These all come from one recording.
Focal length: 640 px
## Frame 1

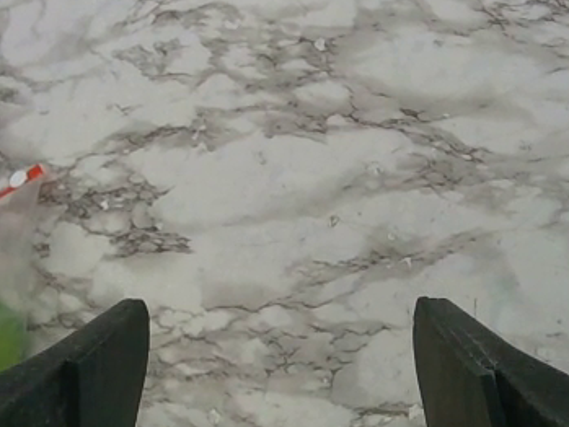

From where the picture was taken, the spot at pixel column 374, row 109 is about 0.452 m away.
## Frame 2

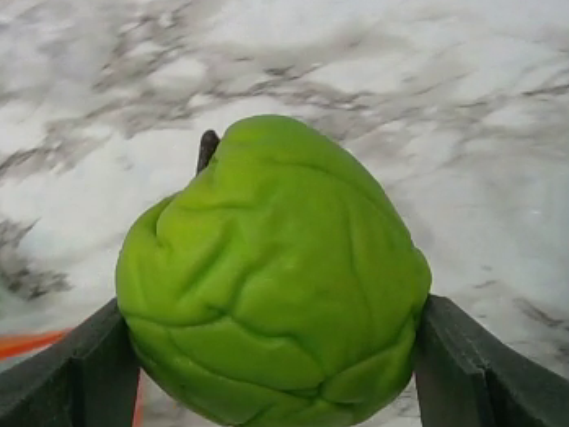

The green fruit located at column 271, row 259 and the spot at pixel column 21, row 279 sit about 0.332 m from each other.
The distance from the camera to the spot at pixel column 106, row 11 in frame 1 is 0.597 m.
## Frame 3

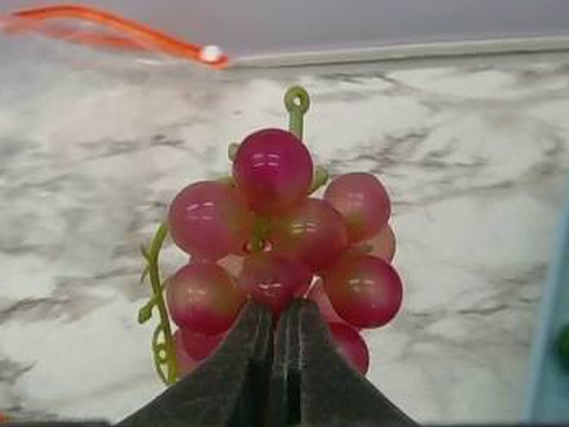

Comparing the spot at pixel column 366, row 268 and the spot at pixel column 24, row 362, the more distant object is the spot at pixel column 24, row 362.
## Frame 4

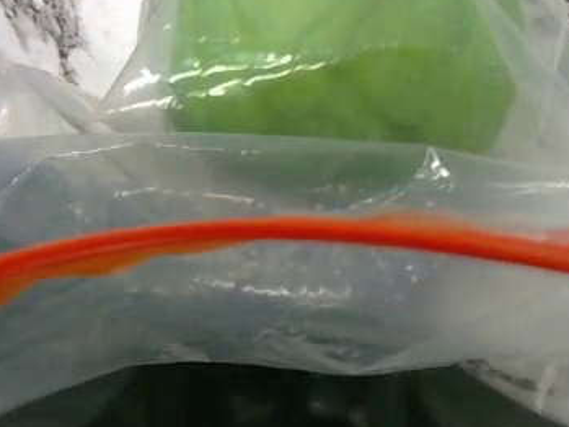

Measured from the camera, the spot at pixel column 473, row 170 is 0.117 m away.
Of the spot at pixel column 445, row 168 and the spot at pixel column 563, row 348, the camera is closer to the spot at pixel column 445, row 168.
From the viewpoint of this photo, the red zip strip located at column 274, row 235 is 0.105 m away.
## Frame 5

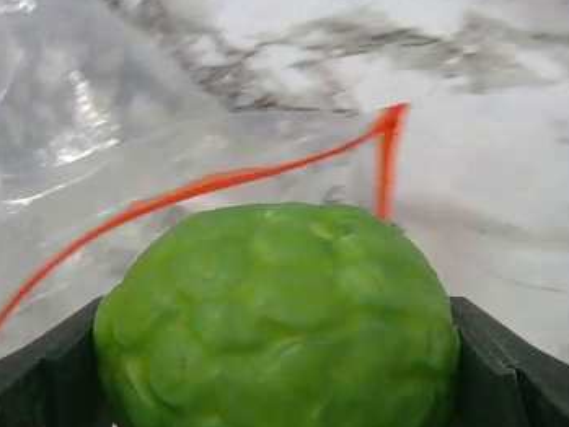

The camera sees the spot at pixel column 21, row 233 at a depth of 0.353 m.
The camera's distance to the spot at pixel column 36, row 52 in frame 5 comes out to 0.412 m.
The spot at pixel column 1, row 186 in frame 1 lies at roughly 0.543 m from the camera.
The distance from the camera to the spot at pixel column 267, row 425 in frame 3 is 0.101 m.
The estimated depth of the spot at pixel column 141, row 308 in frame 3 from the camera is 0.457 m.
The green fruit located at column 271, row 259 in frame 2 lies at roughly 0.117 m from the camera.
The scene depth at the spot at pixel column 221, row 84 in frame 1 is 0.510 m.
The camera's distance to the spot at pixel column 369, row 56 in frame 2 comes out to 0.366 m.
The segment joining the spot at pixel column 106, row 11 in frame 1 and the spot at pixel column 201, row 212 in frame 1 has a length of 0.250 m.
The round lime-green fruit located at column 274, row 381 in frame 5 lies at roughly 0.098 m from the camera.
